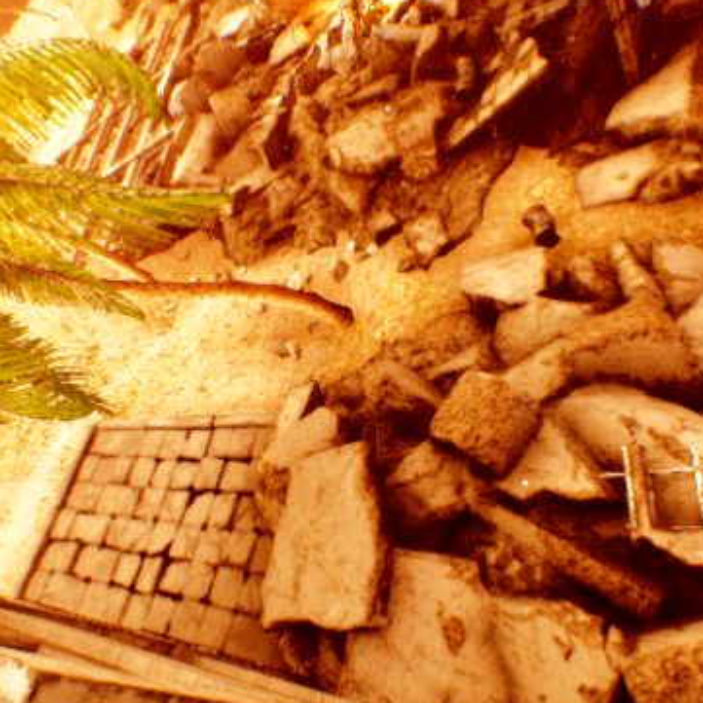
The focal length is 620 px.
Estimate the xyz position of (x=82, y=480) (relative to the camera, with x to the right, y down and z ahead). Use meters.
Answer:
(-7.72, 3.73, 17.48)

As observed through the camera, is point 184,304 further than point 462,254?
Yes

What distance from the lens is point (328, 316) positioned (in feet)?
48.4

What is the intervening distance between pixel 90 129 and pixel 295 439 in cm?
2850

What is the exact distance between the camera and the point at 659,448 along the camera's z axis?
8.19 metres

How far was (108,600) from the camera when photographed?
47.1 ft

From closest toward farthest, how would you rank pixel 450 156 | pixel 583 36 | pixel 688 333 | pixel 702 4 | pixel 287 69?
pixel 688 333 → pixel 702 4 → pixel 583 36 → pixel 450 156 → pixel 287 69

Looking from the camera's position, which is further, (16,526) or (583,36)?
(16,526)

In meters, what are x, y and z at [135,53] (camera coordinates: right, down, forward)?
(-11.39, -15.48, 33.71)

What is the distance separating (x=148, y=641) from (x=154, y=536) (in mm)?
7593

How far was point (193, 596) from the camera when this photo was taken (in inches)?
518

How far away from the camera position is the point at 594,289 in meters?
11.5

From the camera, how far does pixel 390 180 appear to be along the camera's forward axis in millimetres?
16464

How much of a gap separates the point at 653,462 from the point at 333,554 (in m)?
4.75

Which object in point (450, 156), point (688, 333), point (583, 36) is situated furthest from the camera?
point (450, 156)

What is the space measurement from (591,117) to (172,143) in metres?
16.8

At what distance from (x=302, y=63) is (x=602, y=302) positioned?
1492cm

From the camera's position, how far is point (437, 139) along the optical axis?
1623cm

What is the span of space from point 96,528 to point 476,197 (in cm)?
1269

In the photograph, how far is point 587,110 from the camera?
569 inches

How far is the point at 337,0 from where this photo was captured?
76.2 ft

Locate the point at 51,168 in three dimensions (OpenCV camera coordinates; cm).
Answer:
(-493, -296, 1036)

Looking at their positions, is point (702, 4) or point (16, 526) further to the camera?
point (16, 526)
